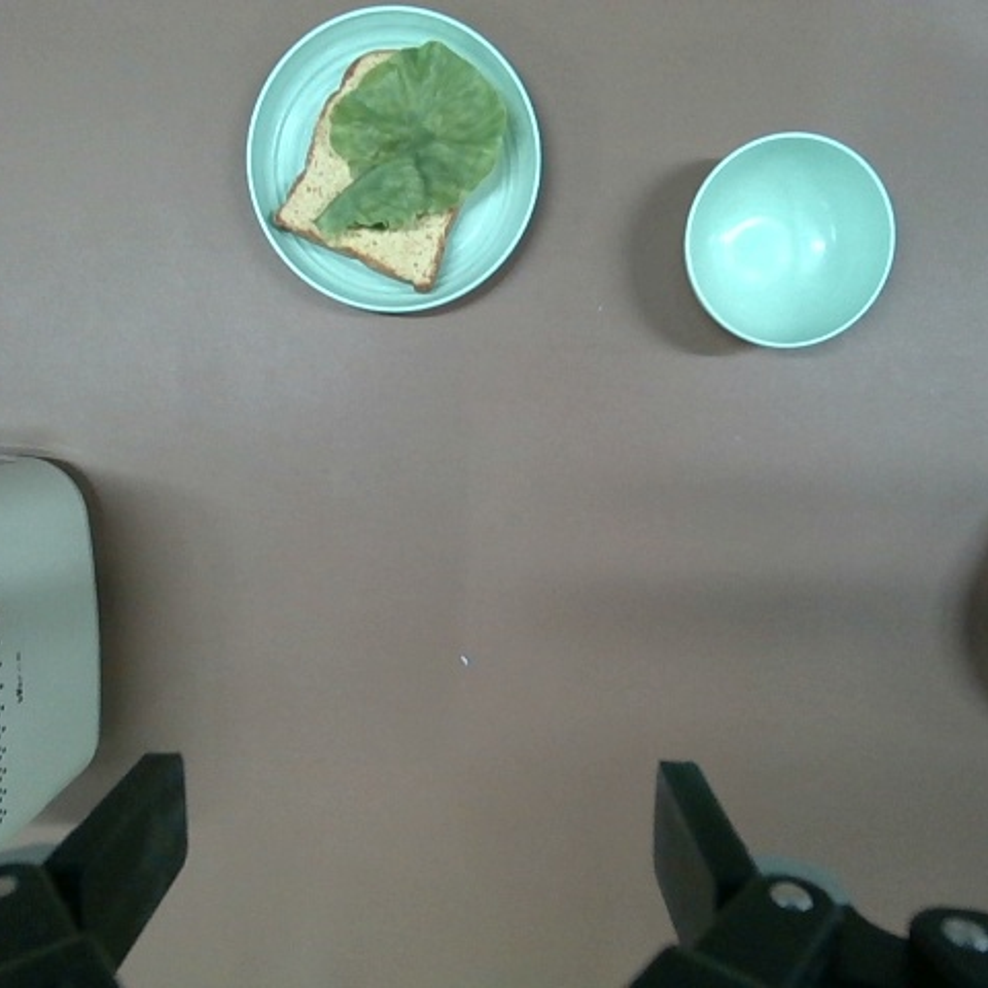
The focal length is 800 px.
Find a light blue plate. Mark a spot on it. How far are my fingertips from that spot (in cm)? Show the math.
Where the fingertips would meet: at (421, 804), depth ≈ 16.4 cm
Light blue plate: at (307, 77), depth ≈ 53.8 cm
Ahead = object depth - fingertip depth = 53.8 - 16.4 = 37.4 cm
Right of the fingertips ≈ -10.1 cm
Down from the fingertips ≈ -35.1 cm
Straight-line distance = √(ahead² + right² + down²) = √(37.4² + (-10.1)² + (-35.1)²) = 52.3 cm
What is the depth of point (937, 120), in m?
0.548
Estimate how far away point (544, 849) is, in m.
0.619
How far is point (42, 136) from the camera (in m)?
0.554
